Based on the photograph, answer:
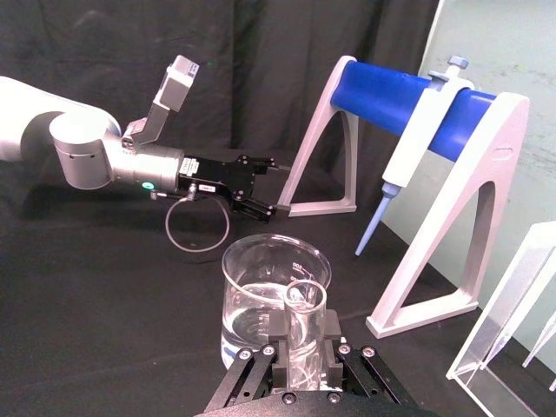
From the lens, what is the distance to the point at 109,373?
0.320m

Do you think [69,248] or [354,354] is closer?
[354,354]

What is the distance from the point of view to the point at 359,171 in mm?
1036

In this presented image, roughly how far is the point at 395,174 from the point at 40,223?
501mm

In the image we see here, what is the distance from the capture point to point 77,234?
49.2cm

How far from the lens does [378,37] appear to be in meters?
0.848

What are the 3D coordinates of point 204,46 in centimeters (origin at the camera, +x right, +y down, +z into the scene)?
(-16.5, -36.9, 77.1)

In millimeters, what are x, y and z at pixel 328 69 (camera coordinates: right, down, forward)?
(131, -359, 872)

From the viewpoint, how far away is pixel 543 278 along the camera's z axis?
0.954ft

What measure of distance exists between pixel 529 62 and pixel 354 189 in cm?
42.4

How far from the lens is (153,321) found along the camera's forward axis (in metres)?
0.379

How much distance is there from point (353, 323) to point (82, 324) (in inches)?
12.23

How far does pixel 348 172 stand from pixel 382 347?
1.112 feet

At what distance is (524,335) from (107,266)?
81.1 centimetres

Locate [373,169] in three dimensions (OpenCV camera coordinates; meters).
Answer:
(0.290, -0.119, 1.036)

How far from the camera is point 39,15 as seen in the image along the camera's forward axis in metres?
0.676

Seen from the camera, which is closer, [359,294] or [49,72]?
[359,294]

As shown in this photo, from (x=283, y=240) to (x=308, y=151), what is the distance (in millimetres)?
274

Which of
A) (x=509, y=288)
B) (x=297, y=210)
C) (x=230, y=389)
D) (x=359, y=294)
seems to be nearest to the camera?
(x=230, y=389)

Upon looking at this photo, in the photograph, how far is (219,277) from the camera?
1.500 feet

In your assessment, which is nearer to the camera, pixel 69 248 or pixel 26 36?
pixel 69 248

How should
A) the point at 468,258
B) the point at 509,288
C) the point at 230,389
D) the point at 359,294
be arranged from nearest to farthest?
1. the point at 230,389
2. the point at 509,288
3. the point at 468,258
4. the point at 359,294

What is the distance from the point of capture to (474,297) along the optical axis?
1.498 ft
